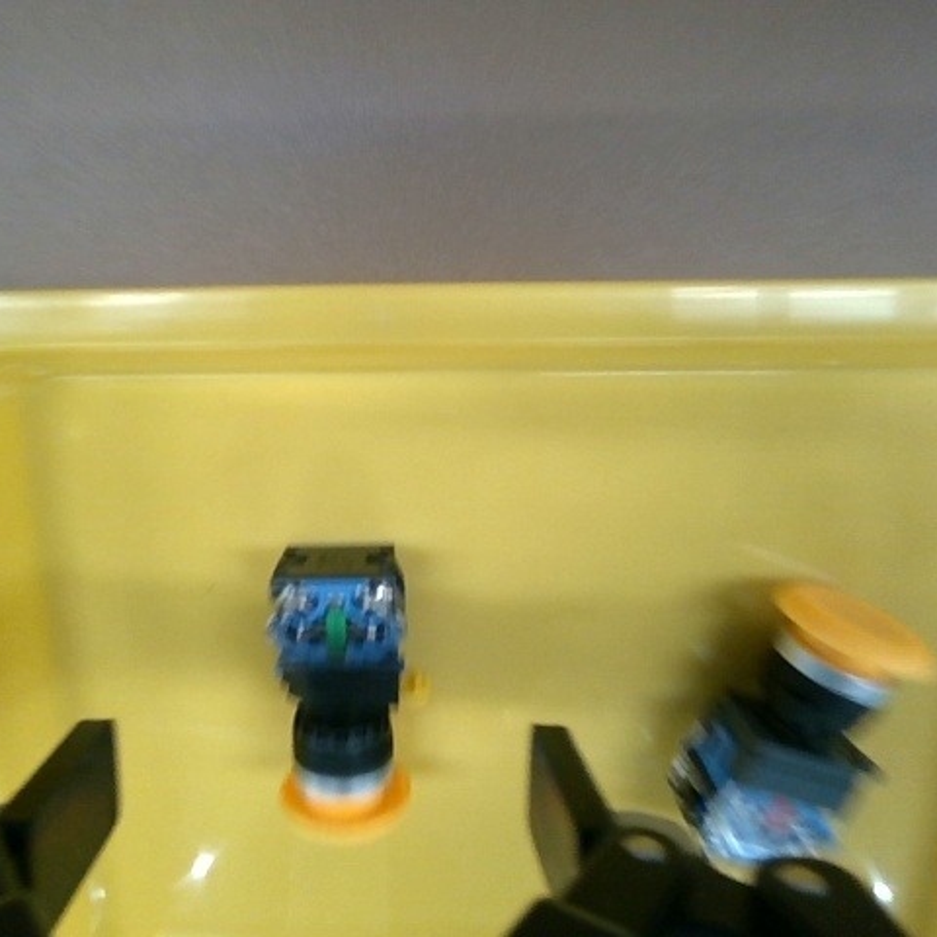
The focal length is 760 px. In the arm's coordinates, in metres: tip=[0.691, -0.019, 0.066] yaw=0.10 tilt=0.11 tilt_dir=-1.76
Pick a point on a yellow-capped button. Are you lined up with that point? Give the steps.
Yellow-capped button: pixel (340, 684)
Going straight down, the gripper lands at: (342, 664)
Error right in the picture ~ -0.001 m
Error up in the picture ~ -0.006 m
Picture right, in the arm's axes = (cos(yaw), sin(yaw)) = (cos(0.10), sin(0.10)) = (0.995, 0.100)
Picture up, in the arm's axes = (-sin(yaw), cos(yaw)) = (-0.100, 0.995)
Move = error right * picture right + error up * picture up = -0.001 * (0.995, 0.100) + (-0.006) * (-0.100, 0.995) = (0.000, -0.006) m
New position = tip + move = (0.691, -0.019) + (0.000, -0.006) = (0.691, -0.025) m
Length of the move = sqrt(0.000**2 + (-0.006)**2) = 0.006 m
Lined up (within 0.02 m)? 0.006 < 0.02, so yes
